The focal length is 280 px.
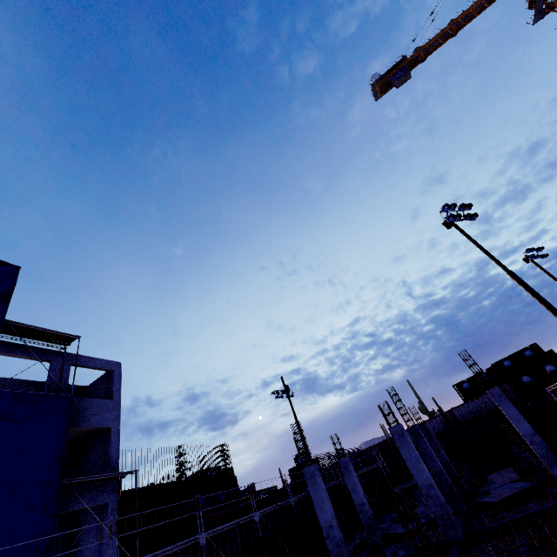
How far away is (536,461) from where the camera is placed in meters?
17.0

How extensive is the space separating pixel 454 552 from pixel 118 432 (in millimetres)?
18703

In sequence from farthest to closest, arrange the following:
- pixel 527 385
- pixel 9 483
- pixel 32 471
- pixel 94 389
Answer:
1. pixel 527 385
2. pixel 94 389
3. pixel 32 471
4. pixel 9 483

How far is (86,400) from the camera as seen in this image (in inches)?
700

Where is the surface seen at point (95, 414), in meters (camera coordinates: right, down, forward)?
(-11.66, 8.67, 17.72)

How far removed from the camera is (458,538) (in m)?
10.6

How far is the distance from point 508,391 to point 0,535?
4720cm

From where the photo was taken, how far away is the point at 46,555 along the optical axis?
11.5m

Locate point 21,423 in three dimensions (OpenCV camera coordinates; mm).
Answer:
(-12171, 6858, 13180)

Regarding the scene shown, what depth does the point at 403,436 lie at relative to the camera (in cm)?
1280

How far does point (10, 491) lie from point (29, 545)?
222 centimetres

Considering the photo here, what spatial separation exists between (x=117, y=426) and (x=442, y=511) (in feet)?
61.3

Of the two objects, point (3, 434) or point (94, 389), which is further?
point (94, 389)

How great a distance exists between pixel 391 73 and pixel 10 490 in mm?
63673

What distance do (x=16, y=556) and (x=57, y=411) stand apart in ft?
18.4

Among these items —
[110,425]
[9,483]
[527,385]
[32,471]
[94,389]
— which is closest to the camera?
[9,483]

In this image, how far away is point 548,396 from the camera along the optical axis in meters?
31.7

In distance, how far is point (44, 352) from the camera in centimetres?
1741

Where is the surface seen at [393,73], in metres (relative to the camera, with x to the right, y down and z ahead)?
(19.37, -34.43, 46.78)

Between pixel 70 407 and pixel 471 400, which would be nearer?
pixel 70 407

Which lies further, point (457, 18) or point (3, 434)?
point (457, 18)

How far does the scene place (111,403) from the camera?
1898 centimetres

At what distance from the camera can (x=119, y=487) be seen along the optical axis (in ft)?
53.6
